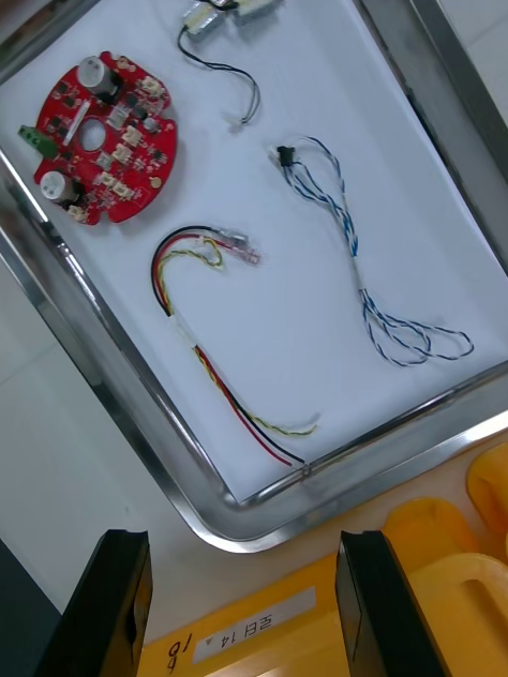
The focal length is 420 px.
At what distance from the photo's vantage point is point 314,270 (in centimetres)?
25.2

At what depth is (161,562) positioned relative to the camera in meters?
0.305

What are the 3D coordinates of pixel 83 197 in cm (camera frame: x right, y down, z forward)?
(-10.0, -8.2, 24.3)

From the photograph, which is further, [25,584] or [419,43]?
[25,584]

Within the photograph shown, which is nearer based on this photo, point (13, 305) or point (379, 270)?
point (379, 270)

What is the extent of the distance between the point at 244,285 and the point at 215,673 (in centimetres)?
22.1

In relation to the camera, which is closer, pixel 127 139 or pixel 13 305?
pixel 127 139

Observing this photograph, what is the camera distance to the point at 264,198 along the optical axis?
246mm

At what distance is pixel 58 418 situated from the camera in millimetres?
289

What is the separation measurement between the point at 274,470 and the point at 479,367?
141 mm

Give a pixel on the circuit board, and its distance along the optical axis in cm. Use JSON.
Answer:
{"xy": [102, 137], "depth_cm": 24.2}

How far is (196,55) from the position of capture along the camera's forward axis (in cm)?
23.5

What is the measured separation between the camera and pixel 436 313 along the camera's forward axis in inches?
9.84

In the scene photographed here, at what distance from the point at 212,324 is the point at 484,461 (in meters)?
0.188

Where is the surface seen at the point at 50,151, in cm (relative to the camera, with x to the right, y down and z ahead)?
(-11.9, -10.9, 24.3)

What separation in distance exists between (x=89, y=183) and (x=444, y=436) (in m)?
0.250

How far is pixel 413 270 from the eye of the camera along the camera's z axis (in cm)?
24.7

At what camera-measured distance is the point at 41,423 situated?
29.1 centimetres
